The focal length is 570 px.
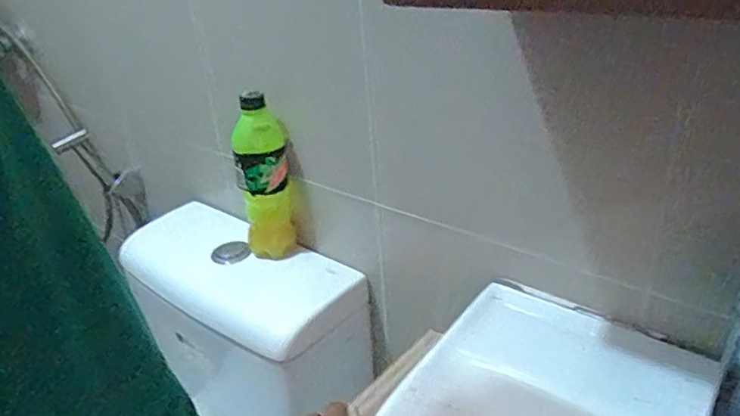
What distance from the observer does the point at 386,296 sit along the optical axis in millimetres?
738

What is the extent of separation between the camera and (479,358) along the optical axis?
1.687 ft

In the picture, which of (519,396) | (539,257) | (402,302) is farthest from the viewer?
(402,302)

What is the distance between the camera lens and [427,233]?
645mm

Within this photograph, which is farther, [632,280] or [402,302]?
[402,302]

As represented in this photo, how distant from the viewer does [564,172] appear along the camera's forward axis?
469mm

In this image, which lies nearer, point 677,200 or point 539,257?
point 677,200

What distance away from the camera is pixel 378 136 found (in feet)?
2.061

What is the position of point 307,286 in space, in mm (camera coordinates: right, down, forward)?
(-81, 101, 739)

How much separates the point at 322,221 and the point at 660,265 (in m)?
0.416

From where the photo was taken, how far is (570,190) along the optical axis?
0.479 metres

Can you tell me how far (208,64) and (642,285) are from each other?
622 mm

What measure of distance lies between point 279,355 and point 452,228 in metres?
0.256

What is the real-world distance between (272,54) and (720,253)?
1.704ft

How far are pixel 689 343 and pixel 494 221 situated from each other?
19.7 centimetres

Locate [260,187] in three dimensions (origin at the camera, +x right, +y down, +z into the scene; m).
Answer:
(-0.137, -0.025, 0.718)

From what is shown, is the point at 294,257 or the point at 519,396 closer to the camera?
the point at 519,396

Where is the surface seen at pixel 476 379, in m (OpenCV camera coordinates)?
(0.093, 0.150, 0.499)

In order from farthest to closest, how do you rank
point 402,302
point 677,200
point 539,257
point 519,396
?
point 402,302
point 539,257
point 519,396
point 677,200

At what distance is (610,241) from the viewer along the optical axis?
1.580ft

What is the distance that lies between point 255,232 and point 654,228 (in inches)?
19.38

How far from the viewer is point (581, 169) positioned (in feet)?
1.477

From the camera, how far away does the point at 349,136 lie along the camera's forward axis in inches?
26.18
